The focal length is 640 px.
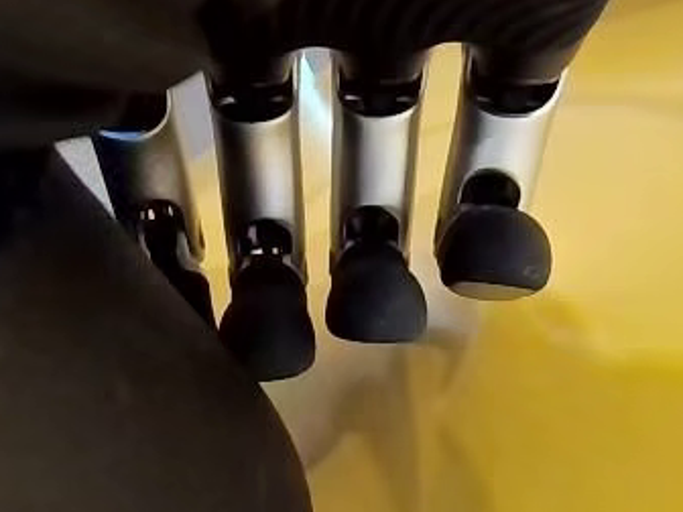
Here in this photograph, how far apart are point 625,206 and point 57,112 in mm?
140

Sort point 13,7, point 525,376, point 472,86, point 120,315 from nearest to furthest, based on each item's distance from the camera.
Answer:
point 13,7, point 120,315, point 472,86, point 525,376

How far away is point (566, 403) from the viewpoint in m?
0.141

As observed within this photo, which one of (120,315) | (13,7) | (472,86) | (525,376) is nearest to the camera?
(13,7)

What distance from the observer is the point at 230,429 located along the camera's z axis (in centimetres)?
8.3

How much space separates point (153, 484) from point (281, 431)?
26mm

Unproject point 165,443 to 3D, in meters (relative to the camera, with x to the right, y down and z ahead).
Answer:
(-0.021, 0.022, 0.073)

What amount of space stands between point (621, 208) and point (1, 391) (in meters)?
0.147

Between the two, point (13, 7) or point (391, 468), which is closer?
point (13, 7)

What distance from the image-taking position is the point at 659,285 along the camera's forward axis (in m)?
0.146

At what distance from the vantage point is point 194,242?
13.3 cm

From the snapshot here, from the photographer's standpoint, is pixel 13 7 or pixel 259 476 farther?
pixel 259 476

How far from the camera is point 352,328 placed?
0.400ft

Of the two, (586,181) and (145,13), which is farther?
(586,181)

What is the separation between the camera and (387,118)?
11.1cm

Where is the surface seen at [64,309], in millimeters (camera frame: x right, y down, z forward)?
(-29, 6, 67)

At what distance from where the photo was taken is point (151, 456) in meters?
0.071

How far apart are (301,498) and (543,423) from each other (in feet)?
0.229

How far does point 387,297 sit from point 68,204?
6.5 cm

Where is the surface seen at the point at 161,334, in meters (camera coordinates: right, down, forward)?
(-0.022, 0.010, 0.077)

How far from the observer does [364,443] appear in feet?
0.536

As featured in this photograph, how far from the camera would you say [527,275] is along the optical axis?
11.5 cm

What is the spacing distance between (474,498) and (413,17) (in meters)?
0.103
